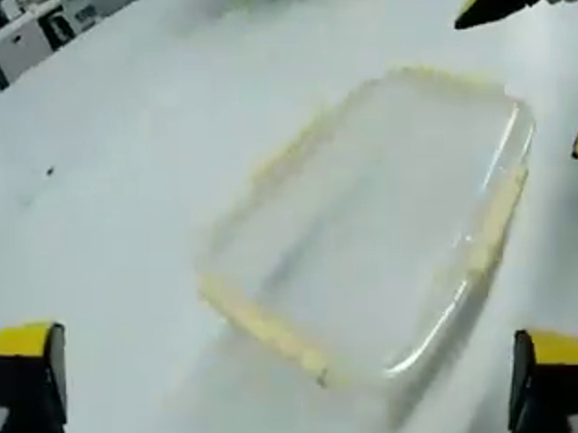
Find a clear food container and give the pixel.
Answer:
(375, 219)

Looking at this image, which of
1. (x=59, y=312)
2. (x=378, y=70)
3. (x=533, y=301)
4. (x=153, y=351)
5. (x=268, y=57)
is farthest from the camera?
(x=268, y=57)

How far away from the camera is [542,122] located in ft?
0.845

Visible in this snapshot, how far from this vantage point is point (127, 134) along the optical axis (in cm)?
39.7

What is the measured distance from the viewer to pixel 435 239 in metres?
0.223

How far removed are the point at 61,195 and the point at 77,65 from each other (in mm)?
460

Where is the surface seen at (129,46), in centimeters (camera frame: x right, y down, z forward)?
(-30.4, -30.9, 63.4)

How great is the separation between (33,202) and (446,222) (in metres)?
0.398

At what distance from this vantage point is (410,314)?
0.197 m

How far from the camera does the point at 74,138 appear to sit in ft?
1.413

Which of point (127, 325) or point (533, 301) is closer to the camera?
point (533, 301)

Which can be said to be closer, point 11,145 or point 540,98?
point 540,98

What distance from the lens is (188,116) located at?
38.8 cm

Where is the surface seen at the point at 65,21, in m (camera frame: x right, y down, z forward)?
(-1.804, -1.469, 2.410)

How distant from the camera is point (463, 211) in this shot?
0.230 meters

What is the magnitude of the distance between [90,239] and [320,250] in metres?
0.193

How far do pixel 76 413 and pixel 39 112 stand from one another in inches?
21.21

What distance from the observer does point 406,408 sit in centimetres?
16.6
